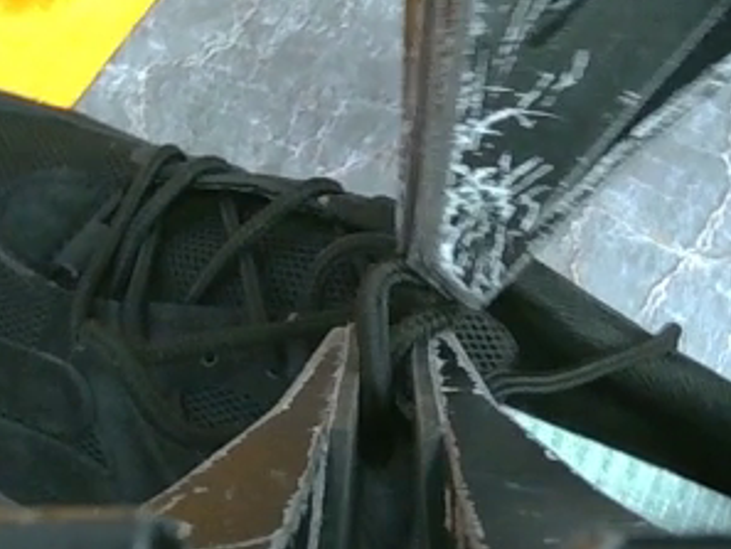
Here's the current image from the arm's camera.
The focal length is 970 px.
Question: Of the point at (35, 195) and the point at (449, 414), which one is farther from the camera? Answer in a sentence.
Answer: Of the point at (449, 414) and the point at (35, 195), the more distant from the viewpoint is the point at (35, 195).

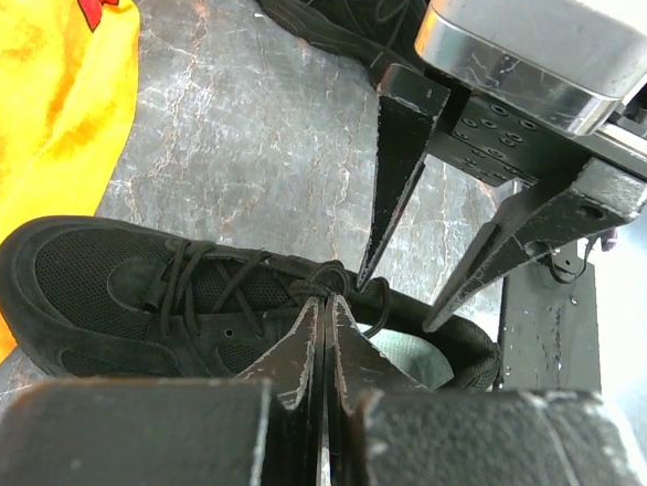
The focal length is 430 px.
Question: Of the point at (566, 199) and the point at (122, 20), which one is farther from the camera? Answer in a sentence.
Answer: Of the point at (122, 20) and the point at (566, 199), the more distant from the viewpoint is the point at (122, 20).

